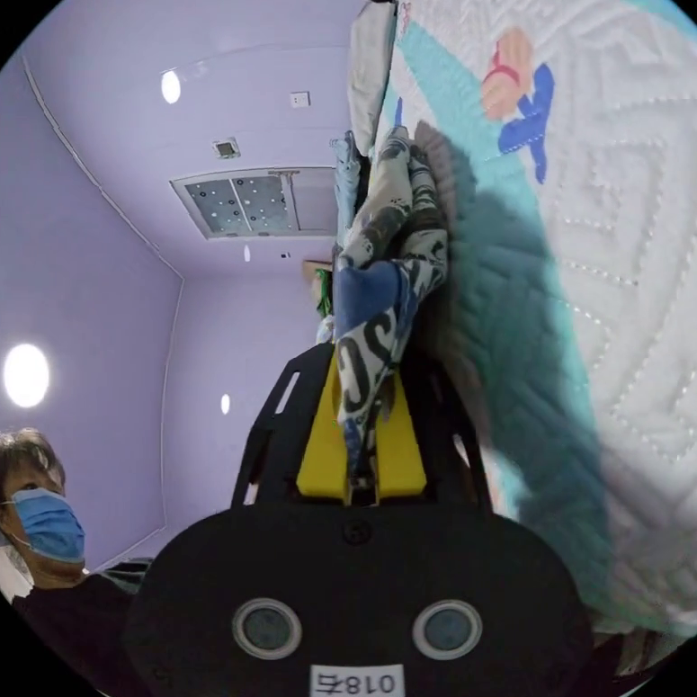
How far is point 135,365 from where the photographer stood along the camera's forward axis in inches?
87.17

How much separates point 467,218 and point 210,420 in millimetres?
3119

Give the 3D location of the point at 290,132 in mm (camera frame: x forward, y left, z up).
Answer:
(1234, 385, 1348)

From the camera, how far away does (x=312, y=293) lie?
2.955 m

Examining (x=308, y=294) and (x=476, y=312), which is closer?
(x=476, y=312)

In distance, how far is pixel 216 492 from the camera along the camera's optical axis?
243.0 centimetres

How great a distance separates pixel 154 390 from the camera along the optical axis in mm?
2512

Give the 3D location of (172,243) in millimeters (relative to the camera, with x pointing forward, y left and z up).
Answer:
(2287, 1965, 1130)

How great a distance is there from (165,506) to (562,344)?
379.8 centimetres

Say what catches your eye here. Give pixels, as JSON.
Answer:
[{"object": "blue mask", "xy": [41, 508]}, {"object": "shirt", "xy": [384, 276]}, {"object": "bedspread", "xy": [648, 257]}, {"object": "lilac wall", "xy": [109, 239]}]

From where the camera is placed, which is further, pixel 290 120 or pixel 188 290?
pixel 188 290

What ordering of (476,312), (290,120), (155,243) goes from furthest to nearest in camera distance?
(155,243)
(290,120)
(476,312)

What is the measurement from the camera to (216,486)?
244.7 centimetres

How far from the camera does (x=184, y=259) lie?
8.566 ft

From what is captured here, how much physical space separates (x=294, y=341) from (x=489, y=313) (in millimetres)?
2858

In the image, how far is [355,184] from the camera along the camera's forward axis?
55.5 centimetres

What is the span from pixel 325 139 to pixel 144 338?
269.4 cm

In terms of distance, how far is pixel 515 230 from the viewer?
0.245 feet
